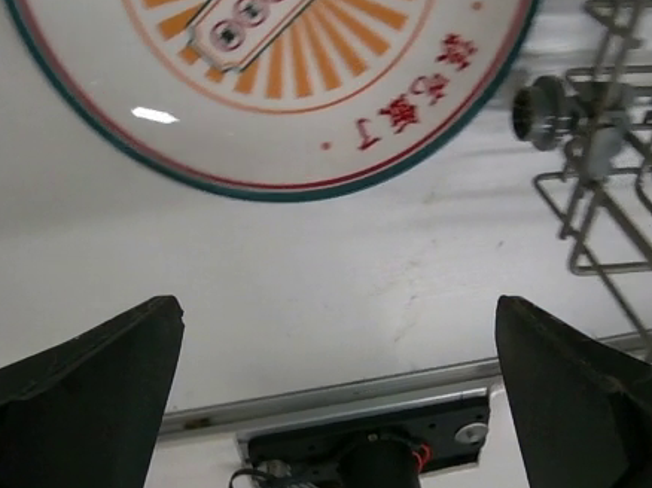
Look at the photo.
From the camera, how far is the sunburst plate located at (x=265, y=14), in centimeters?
It's roughly 23.6 centimeters from the lens.

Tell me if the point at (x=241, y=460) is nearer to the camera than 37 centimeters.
no

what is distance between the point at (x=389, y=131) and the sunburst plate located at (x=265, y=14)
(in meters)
It comes to 0.074 meters.

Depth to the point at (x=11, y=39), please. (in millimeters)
Around 246 millimeters.

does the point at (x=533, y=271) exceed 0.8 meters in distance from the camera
no

